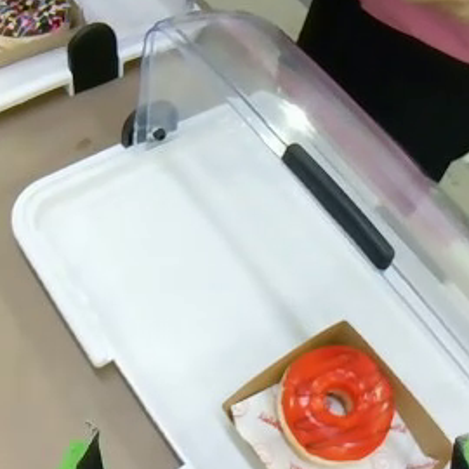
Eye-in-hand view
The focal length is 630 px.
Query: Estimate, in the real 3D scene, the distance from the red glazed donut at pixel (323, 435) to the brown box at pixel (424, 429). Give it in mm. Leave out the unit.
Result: 87
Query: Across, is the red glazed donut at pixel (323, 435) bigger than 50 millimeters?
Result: Yes.
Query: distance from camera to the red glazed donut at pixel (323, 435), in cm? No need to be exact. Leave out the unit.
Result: 46
